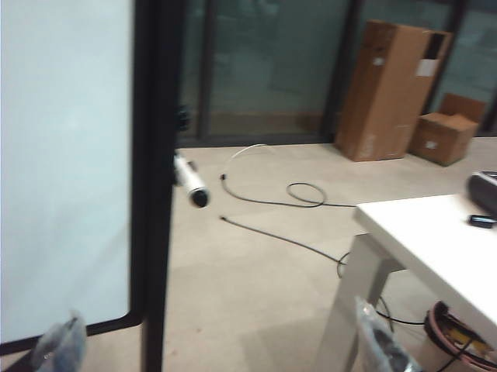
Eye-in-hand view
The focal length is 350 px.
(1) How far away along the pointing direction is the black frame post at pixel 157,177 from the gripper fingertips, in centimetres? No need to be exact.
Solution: Close to 20 centimetres.
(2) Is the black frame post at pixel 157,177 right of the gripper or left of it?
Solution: Left, judging by the image.
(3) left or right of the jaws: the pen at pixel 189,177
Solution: Left, judging by the image.
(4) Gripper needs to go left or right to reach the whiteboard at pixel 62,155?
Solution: That's left.
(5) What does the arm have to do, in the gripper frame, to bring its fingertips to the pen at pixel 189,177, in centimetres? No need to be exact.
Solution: In the gripper frame, the offset from the fingertips to the pen at pixel 189,177 is 5 centimetres to the left, 7 centimetres down and 19 centimetres forward.
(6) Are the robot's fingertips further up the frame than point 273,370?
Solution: Yes.
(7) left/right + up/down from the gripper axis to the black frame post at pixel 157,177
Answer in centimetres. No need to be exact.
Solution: The gripper should go 8 centimetres to the left and 7 centimetres down.
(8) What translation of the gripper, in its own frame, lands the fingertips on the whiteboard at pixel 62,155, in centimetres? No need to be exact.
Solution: The hand-frame displacement from the fingertips to the whiteboard at pixel 62,155 is 14 centimetres to the left, 4 centimetres down and 18 centimetres forward.
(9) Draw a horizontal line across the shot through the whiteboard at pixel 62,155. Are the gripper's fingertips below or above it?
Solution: In the shot, the gripper's fingertips are below the whiteboard at pixel 62,155.
